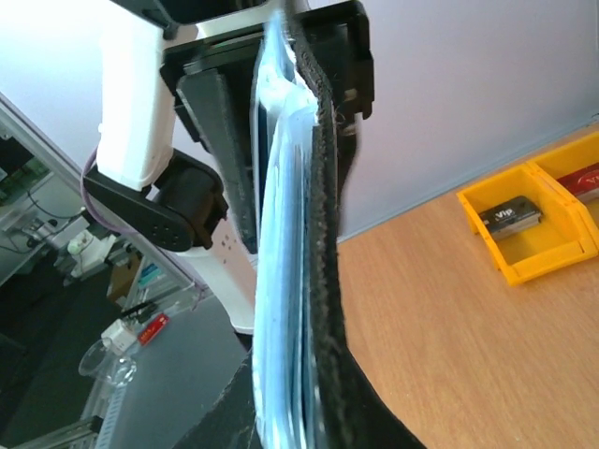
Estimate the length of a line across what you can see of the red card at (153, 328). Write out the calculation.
Actual size ~ 8.7 cm
Edges: (140, 341), (166, 316)
Apparent size = sqrt((166 - 140)**2 + (341 - 316)**2) = 36 px
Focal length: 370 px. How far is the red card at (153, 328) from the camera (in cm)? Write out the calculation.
Distance from the camera = focal length * actual size / apparent size = 370 * 8.7 / 36 = 89.4 cm
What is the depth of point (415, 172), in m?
0.81
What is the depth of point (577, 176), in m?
0.61
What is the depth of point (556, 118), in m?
0.76
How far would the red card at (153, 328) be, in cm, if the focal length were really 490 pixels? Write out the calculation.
Distance from the camera = focal length * actual size / apparent size = 490 * 8.7 / 36 = 118.4 cm
